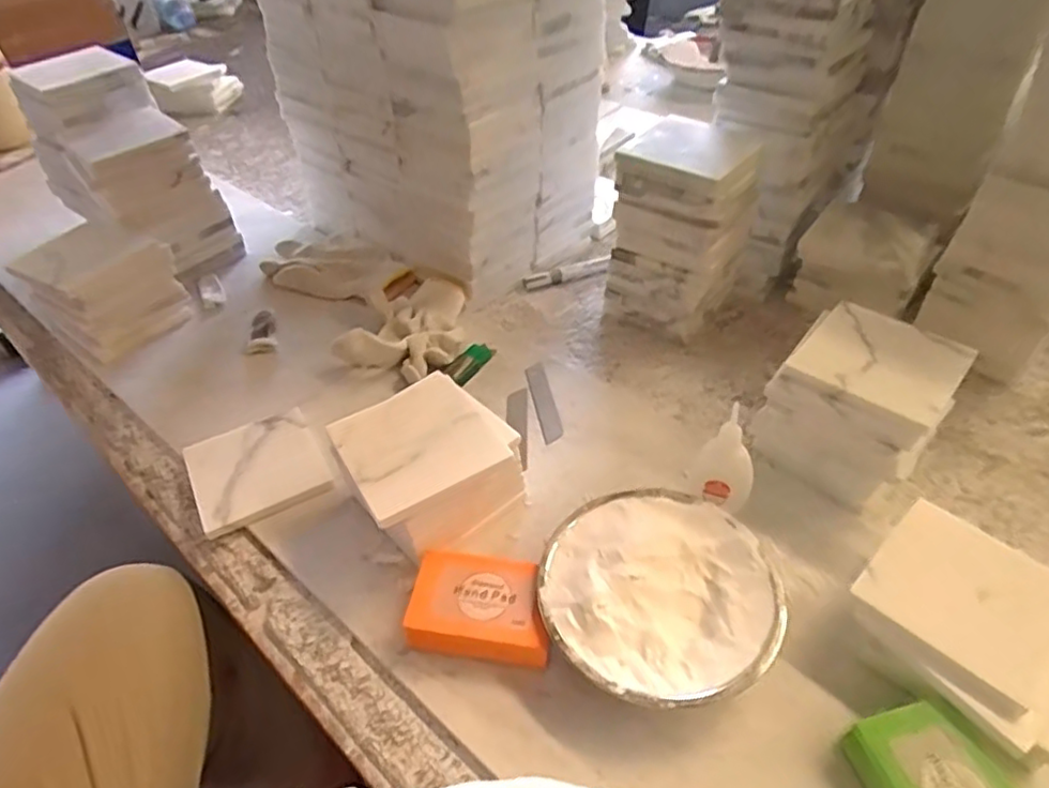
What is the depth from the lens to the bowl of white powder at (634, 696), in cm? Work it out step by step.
Opposite edges: (535, 598), (786, 598)
Physical size parallel to the image plane ~ 16.5 cm
Size in the image = 786 - 535 = 251 px
Focal length ~ 680 px
Depth = focal length * physical size / size in the image = 680 * 16.5 / 251 = 44.7 cm
